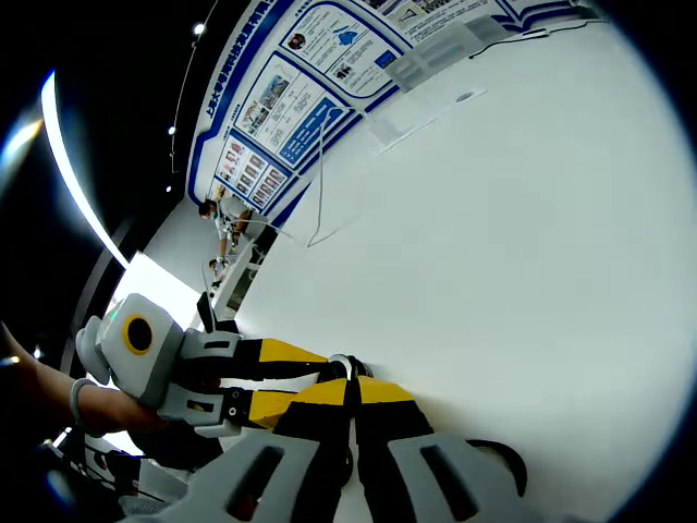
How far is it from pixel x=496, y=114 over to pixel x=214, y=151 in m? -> About 3.64m.
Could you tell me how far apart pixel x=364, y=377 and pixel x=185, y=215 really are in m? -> The distance is about 5.13m.
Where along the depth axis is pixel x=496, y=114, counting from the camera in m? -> Roughly 0.19m.
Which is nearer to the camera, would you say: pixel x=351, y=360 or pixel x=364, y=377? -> Pixel x=364, y=377 is the nearer one.
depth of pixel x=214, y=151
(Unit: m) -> It's about 2.63m away.
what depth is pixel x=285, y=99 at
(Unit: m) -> Around 1.82m.
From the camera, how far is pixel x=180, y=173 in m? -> Estimated at 3.16m.
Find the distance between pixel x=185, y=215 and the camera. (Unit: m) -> It's about 3.73m away.
